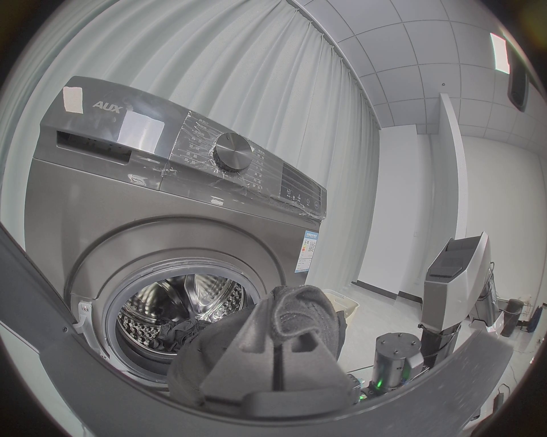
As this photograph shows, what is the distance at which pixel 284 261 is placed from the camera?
331 millimetres

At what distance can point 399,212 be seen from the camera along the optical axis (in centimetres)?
188.7

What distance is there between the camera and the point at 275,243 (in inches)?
11.87

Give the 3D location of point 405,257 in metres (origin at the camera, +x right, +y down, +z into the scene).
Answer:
(1.985, 0.590, 1.706)

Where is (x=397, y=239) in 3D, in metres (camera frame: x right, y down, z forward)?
(1.909, 0.333, 1.842)

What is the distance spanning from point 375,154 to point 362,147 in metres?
0.707

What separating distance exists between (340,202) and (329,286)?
0.967 m

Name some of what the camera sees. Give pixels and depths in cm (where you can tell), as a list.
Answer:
- garment (301, 315)
- drum (159, 302): 41.3 cm
- machine (143, 204): 14.8 cm

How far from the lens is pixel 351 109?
4.541 feet

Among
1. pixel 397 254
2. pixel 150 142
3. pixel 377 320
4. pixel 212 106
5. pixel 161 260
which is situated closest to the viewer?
pixel 150 142

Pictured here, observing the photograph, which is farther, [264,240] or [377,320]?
[377,320]

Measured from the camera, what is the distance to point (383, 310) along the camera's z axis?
1.333 meters

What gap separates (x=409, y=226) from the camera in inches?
68.90

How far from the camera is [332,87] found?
43.36 inches

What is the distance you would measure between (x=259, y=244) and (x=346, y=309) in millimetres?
896

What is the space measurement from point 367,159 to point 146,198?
2326mm

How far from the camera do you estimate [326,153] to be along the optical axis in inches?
43.56

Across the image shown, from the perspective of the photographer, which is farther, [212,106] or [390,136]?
[390,136]
